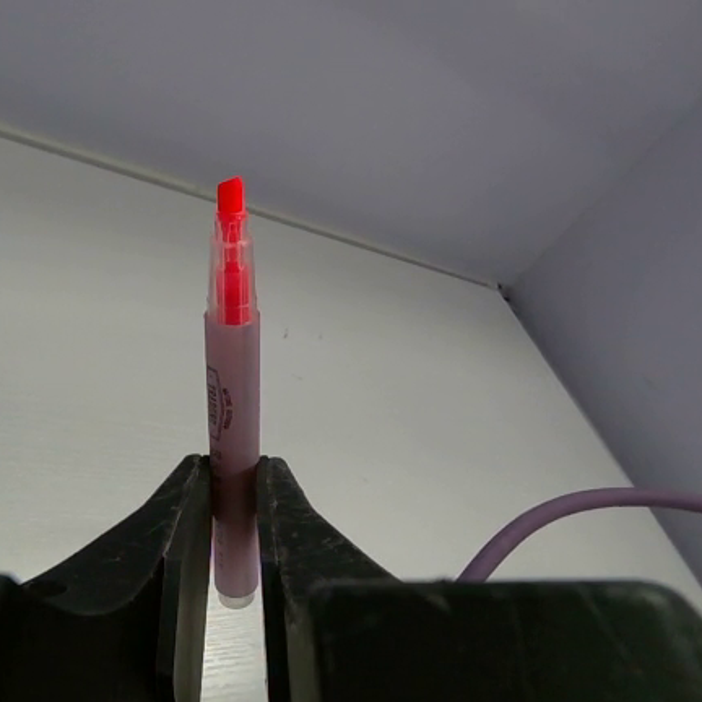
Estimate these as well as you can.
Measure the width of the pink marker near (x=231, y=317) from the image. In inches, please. 0.4in.
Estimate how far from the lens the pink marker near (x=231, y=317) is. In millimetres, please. 121mm.
